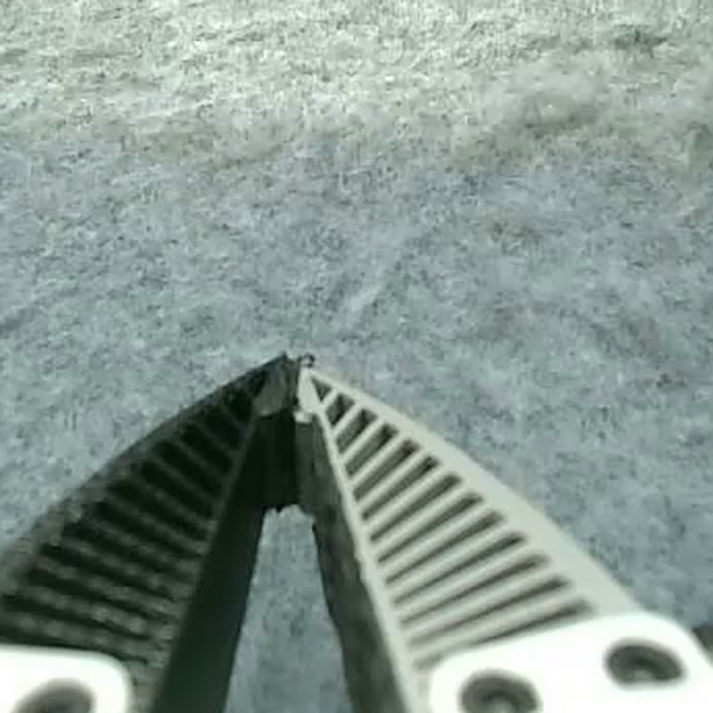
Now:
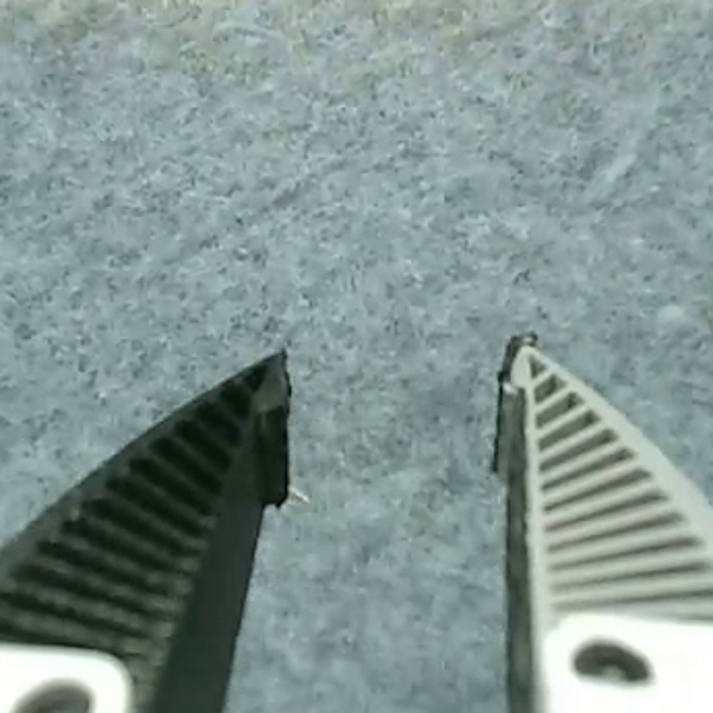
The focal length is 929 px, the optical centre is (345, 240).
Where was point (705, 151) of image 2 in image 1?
[453, 283]
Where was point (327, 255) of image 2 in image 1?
[48, 389]
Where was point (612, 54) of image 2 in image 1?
[362, 186]
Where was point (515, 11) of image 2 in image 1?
[267, 141]
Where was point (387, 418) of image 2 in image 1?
hidden
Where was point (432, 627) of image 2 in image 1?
out of view
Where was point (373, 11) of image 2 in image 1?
[120, 135]
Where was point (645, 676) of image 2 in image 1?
on the gripper
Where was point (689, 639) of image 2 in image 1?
on the gripper
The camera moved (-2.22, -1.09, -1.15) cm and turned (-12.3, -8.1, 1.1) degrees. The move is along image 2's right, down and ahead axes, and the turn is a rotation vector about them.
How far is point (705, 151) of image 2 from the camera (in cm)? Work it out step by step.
Match in image 1: (453, 283)
Lens distortion: small
Corrected for the turn = (453, 283) rotated by (12.3, 8.1, -1.1) degrees = (591, 77)
Parallax in x = 591 - 705 = -114 px
Pixels from centre = 591 - 345 = 246 px
Depth = (focal length * move right - pixels from centre * move ahead) / parallax = (929 * (-2.22) - 246 * (-1.15)) / (-114) = (-2062.38 - (-282.9)) / (-114) = -1779.48 / (-114) = 15.6 cm
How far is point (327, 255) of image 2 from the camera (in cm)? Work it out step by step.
Match in image 1: (48, 389)
Lens distortion: small
Corrected for the turn = (48, 389) rotated by (12.3, 8.1, -1.1) degrees = (191, 191)
Parallax in x = 191 - 327 = -136 px
Pixels from centre = 191 - 345 = -154 px
Depth = (focal length * move right - pixels from centre * move ahead) / parallax = (929 * (-2.22) - (-154) * (-1.15)) / (-136) = (-2062.38 - 177.1) / (-136) = -2239.48 / (-136) = 16.5 cm
